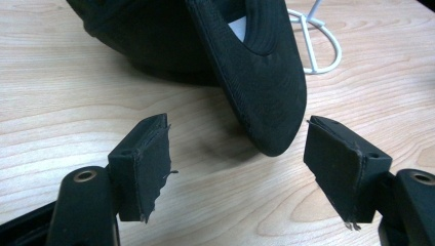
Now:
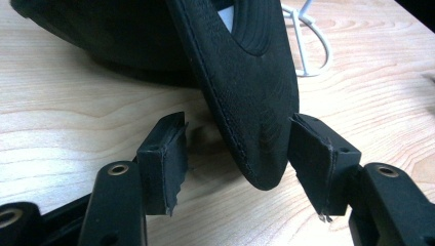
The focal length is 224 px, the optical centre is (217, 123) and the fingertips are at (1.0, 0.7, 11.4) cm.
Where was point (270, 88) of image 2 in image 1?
[277, 83]
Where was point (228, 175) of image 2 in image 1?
[243, 155]
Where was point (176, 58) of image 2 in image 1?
[200, 60]
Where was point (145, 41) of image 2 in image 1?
[177, 47]
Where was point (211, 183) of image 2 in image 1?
[229, 161]
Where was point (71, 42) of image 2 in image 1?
[123, 53]
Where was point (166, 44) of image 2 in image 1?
[193, 48]
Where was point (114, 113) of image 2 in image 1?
[151, 106]
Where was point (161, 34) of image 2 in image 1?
[189, 41]
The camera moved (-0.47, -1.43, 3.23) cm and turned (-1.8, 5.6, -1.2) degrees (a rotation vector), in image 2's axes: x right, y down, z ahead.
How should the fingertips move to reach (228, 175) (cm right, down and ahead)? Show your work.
Same point in image 1: (243, 155)
Lens distortion: small
Without the rotation = (243, 155) rotated by (1.8, -5.6, 1.2) degrees = (220, 148)
Shift in y = 148 - 175 = -27 px
Pixels from centre = 148 - 123 = 25 px
Depth = (focal length * move down - pixels from centre * move ahead) / shift = (224 * (-1.43) - 25 * 3.23) / (-27) = (-320.32 - 80.75) / (-27) = -401.07 / (-27) = 14.9 cm
Right of the camera = (x - centre x) * depth / focal length = (228 - 217) * 14.9 / 224 = 0.7 cm
Down from the camera = (y - centre y) * depth / focal length = (175 - 123) * 14.9 / 224 = 3.5 cm
From the fingertips = (right, down, depth) - fingertips = (0.7, 3.5, 14.9) - (1.0, 0.7, 11.4) = (-0.3, 2.8, 3.5) cm
Between the fingers? no
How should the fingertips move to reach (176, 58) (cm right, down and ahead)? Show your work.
Same point in image 1: (200, 60)
Lens distortion: small
Without the rotation = (200, 60) rotated by (1.8, -5.6, 1.2) degrees = (179, 51)
Shift in y = 51 - 58 = -7 px, too small to triangulate
Estimated depth ~ 12.1 cm
Right of the camera = (x - centre x) * depth / focal length = (176 - 217) * 12.1 / 224 = -2.2 cm
Down from the camera = (y - centre y) * depth / focal length = (58 - 123) * 12.1 / 224 = -3.5 cm
From the fingertips = (right, down, depth) - fingertips = (-2.2, -3.5, 12.1) - (1.0, 0.7, 11.4) = (-3.2, -4.2, 0.7) cm
Between the fingers? no
